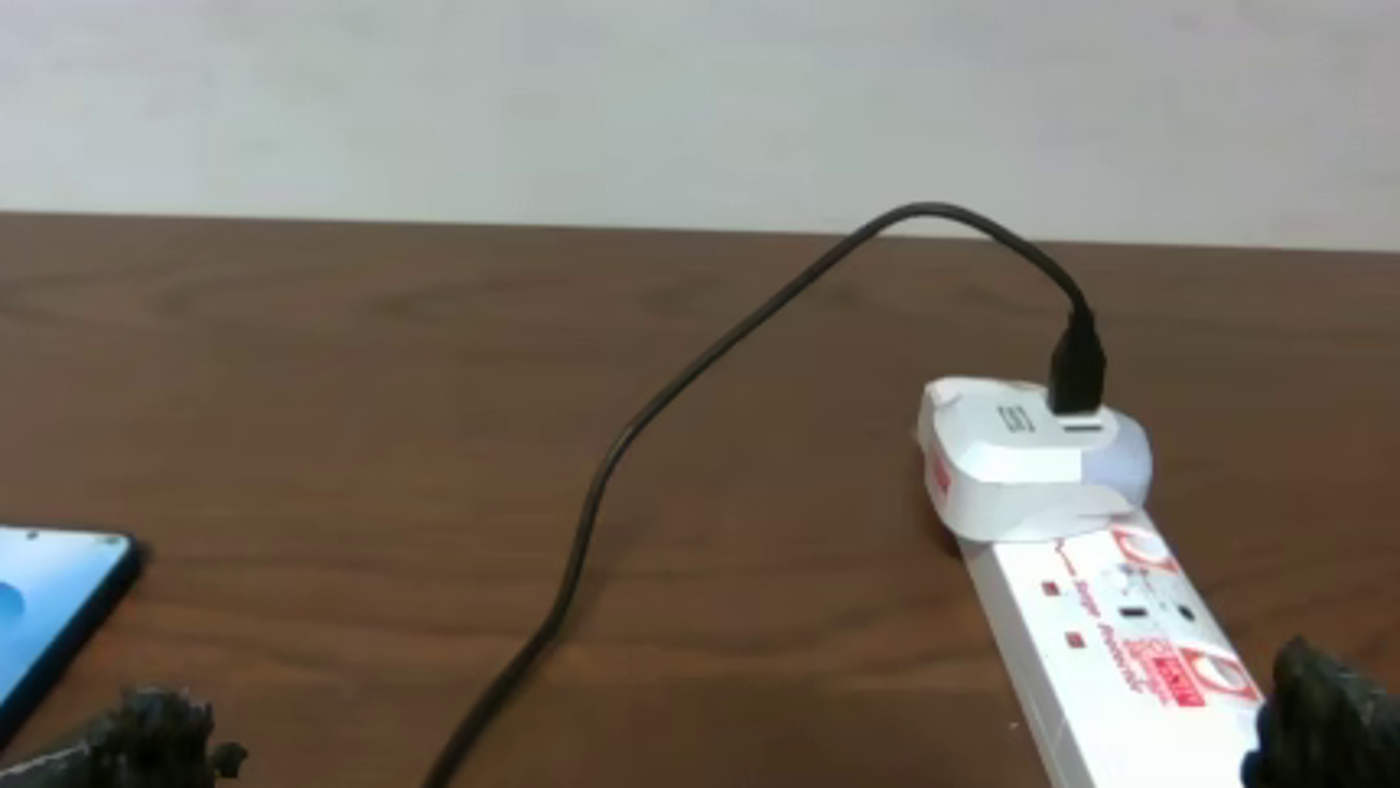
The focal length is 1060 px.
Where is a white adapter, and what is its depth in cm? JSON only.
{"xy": [1134, 685], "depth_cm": 29.4}
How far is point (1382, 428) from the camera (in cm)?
46.7
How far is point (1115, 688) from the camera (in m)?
0.294
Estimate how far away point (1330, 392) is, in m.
0.494
